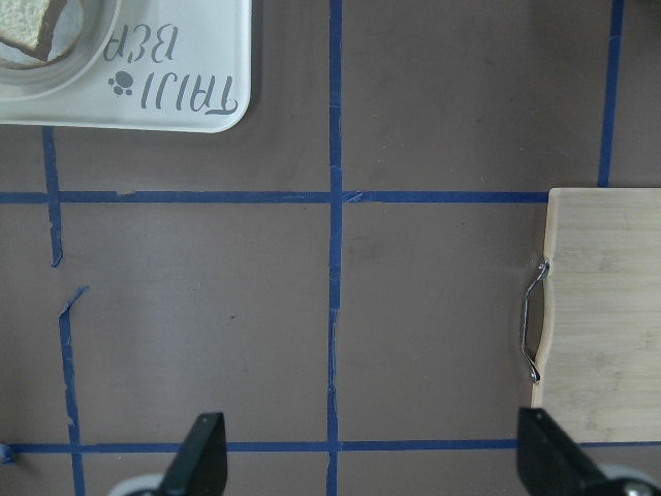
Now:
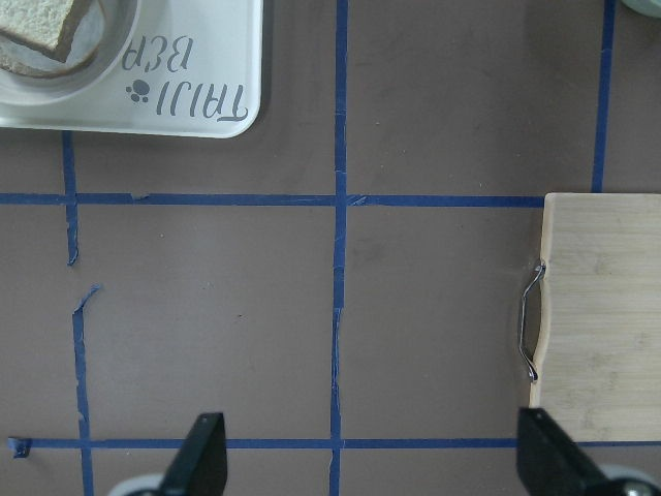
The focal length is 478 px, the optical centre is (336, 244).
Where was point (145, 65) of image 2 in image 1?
[127, 56]
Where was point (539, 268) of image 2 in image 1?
[543, 266]
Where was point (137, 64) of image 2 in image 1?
[120, 54]
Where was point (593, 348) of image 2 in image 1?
[597, 348]
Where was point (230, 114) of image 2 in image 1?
[219, 107]
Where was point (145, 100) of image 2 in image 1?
[128, 93]
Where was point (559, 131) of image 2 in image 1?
[564, 123]
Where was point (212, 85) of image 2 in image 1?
[199, 76]
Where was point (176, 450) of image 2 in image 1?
[170, 453]
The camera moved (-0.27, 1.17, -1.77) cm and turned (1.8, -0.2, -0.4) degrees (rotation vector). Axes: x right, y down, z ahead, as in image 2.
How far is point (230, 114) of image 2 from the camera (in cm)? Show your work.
Match in image 1: (219, 107)
Lens distortion: small
Corrected for the turn = (219, 107) rotated by (-1.8, 0.2, 0.4) degrees = (223, 122)
Shift in y = 122 - 114 = 8 px, too small to triangulate
Estimated depth ≈ 42.5 cm
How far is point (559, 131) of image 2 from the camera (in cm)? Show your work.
Match in image 1: (564, 123)
Lens distortion: small
Corrected for the turn = (564, 123) rotated by (-1.8, 0.2, 0.4) degrees = (565, 140)
Shift in y = 140 - 131 = 9 px, too small to triangulate
Estimated depth ≈ 43.4 cm
